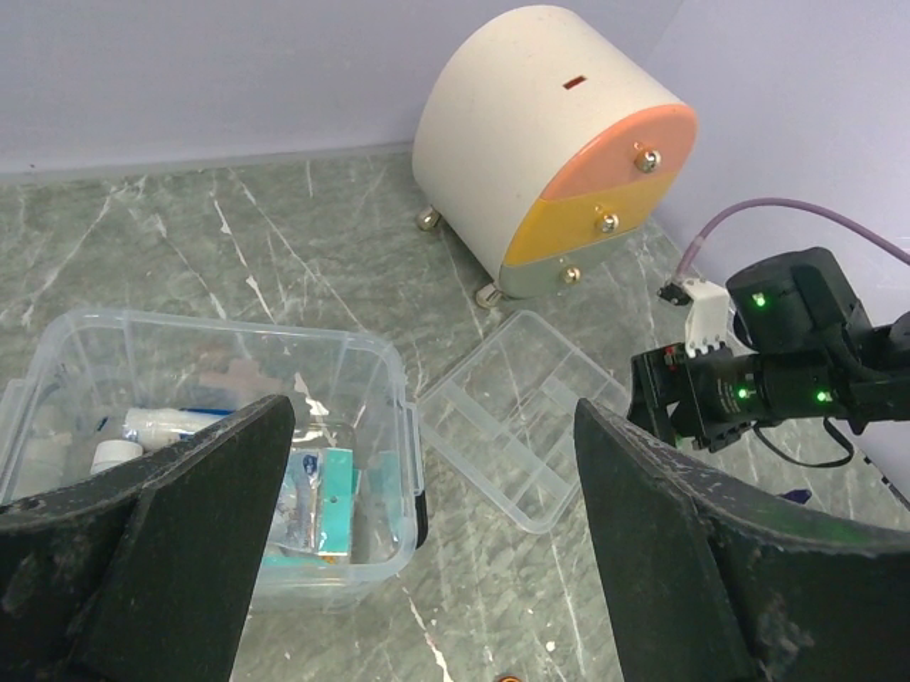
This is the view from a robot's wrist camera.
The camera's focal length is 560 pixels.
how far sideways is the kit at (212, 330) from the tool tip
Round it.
0.16 m left
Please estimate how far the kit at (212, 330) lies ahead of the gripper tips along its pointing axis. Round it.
0.16 m
